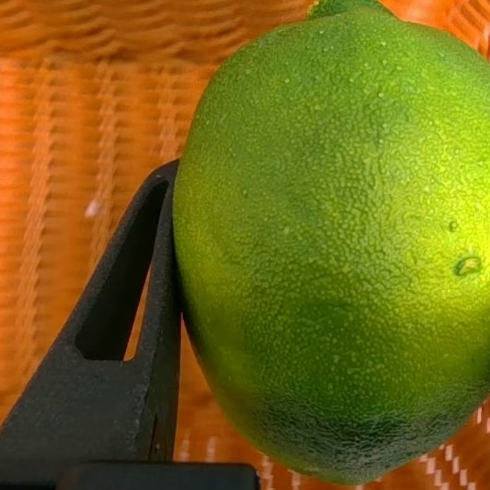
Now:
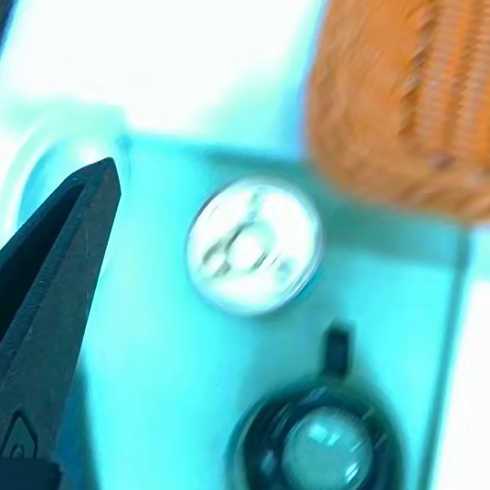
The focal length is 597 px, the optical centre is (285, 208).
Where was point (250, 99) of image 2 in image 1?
out of view
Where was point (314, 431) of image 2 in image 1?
out of view
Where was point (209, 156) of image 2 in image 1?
out of view
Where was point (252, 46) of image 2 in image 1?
out of view
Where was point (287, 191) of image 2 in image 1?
out of view
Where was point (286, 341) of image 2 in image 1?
out of view
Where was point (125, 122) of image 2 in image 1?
out of view
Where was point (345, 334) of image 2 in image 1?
out of view
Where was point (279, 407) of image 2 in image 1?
out of view
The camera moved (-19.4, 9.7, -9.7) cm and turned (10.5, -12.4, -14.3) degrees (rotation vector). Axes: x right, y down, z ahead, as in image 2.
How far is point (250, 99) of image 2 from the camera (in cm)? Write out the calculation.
Match in image 1: out of view, so can't triangulate
Depth ≈ 36.4 cm
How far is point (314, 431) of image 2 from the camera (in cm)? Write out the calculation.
Match in image 1: out of view, so can't triangulate
Depth ≈ 28.0 cm
